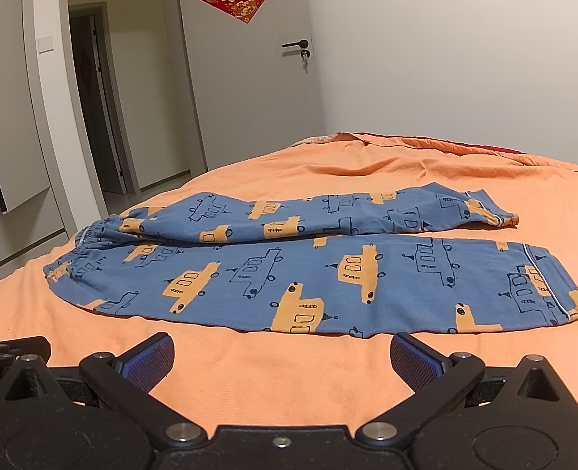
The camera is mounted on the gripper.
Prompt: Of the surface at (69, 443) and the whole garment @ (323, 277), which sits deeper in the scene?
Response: whole garment @ (323, 277)

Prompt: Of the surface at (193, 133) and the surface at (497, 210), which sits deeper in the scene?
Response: surface at (193, 133)

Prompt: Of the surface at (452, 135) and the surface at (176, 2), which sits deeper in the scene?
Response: surface at (176, 2)

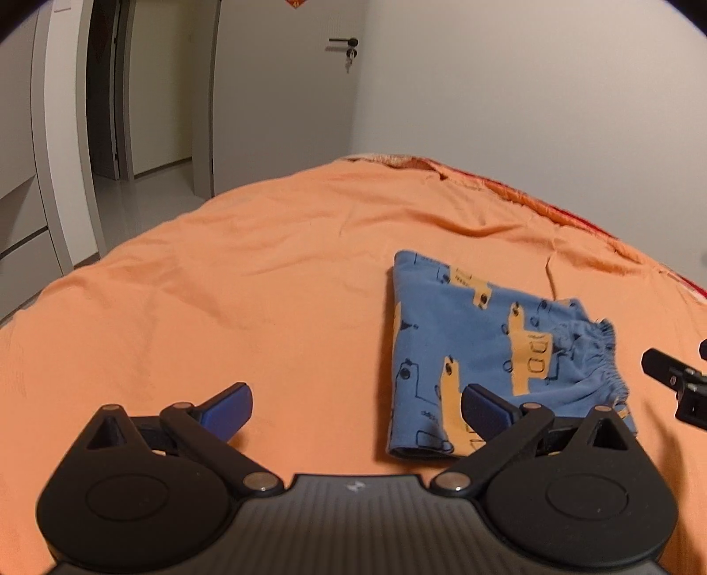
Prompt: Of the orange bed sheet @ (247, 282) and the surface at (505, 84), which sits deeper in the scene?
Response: surface at (505, 84)

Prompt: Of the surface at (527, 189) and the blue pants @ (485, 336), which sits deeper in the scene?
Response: surface at (527, 189)

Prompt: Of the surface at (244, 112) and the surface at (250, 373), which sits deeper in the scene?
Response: surface at (244, 112)

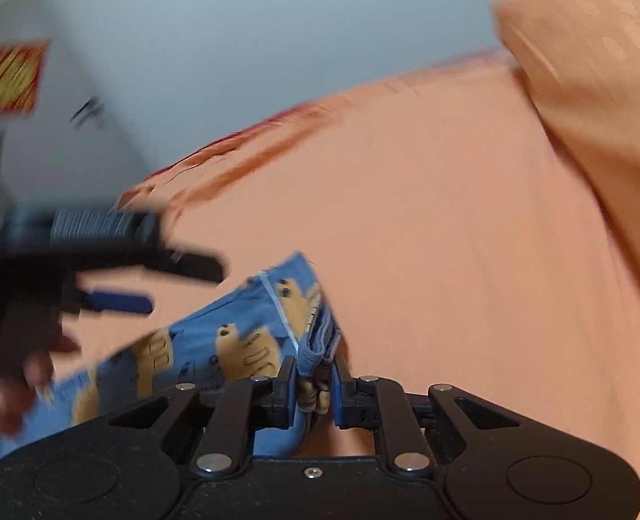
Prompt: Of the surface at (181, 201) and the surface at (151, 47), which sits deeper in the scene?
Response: surface at (151, 47)

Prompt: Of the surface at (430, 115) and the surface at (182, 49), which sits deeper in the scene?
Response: surface at (182, 49)

